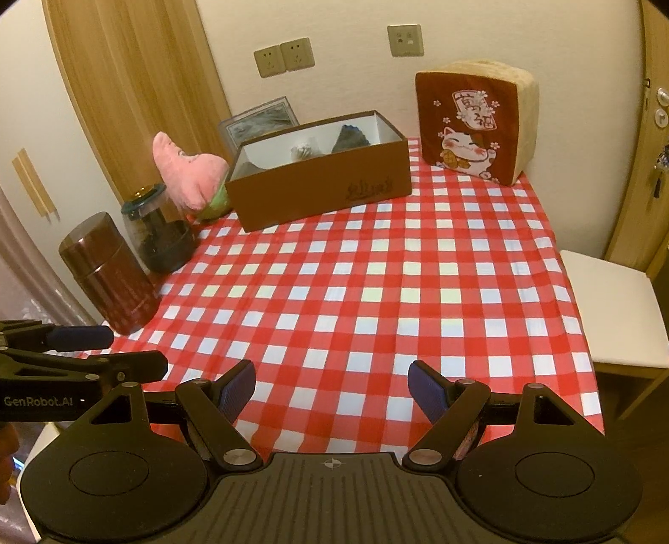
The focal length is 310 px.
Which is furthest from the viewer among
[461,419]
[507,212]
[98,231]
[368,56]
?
[368,56]

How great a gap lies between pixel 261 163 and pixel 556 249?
2.235 ft

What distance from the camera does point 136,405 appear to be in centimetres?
6.6

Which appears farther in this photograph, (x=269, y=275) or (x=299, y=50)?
(x=299, y=50)

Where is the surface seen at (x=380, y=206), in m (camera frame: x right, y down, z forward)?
(0.088, -0.125, 0.594)

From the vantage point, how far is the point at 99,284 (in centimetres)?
40.1

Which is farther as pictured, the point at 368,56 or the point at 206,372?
the point at 368,56

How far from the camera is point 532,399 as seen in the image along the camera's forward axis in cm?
7.2

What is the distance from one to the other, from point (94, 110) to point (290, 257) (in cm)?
51.6

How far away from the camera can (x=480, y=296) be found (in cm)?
39.3

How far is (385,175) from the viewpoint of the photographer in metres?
0.569

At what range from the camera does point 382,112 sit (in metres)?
0.808

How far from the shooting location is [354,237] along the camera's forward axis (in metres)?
0.541

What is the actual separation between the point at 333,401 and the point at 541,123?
2.916ft

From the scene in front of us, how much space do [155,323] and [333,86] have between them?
748mm

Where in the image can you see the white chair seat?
(612,306)

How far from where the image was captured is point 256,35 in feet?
2.305

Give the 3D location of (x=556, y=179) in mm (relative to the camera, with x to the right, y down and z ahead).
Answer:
(684, -298, 776)
